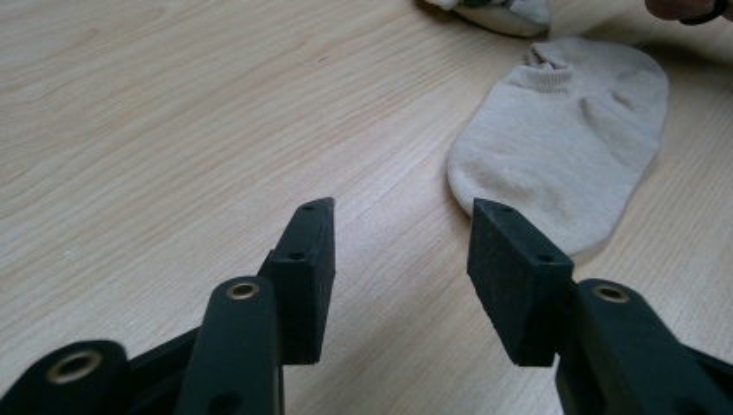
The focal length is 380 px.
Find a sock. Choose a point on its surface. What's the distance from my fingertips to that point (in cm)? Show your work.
Where the fingertips would meet: at (398, 232), depth: about 11.4 cm
Sock: at (554, 151), depth: about 18.8 cm
Ahead = object depth - fingertip depth = 18.8 - 11.4 = 7.4 cm
Right of the fingertips: about 8.5 cm
Down from the fingertips: about -3.6 cm
Distance = sqrt(ahead^2 + right^2 + down^2) = sqrt(7.4^2 + 8.5^2 + (-3.6)^2) = 11.8 cm
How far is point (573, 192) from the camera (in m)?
0.17
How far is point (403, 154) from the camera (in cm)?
18.7
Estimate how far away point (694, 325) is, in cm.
14.4
